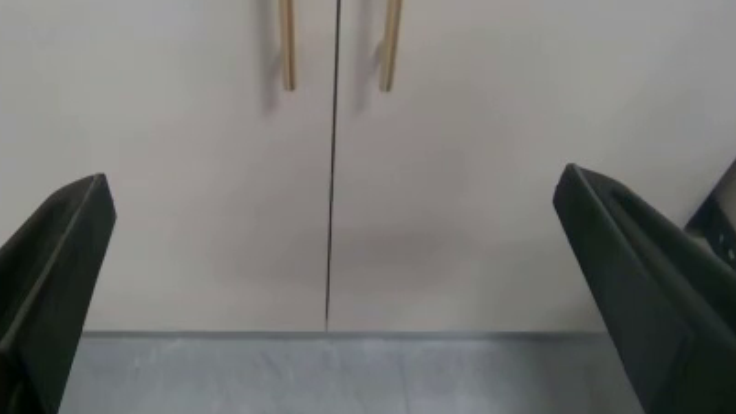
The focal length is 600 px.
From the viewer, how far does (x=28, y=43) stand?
44.2 centimetres

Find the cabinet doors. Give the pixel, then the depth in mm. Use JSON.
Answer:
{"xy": [332, 154], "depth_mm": 576}

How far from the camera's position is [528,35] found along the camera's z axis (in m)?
0.501

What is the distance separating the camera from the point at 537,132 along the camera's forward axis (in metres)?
0.586

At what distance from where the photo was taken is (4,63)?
0.452 m

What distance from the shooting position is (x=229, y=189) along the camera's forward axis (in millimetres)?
596

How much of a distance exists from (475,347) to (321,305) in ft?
0.989

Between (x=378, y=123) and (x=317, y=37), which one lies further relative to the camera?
(x=378, y=123)

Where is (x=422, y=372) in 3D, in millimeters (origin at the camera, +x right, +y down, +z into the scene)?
(78, 251, 916)

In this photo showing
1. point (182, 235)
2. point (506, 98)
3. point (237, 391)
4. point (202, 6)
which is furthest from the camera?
point (237, 391)

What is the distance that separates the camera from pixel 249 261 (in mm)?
691

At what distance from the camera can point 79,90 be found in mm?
482

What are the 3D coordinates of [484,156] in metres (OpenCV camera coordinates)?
(0.110, -0.049, 0.602)

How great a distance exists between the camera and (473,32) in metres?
0.491

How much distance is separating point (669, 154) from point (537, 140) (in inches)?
5.56

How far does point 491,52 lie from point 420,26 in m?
0.068

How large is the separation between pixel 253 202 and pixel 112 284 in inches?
9.06
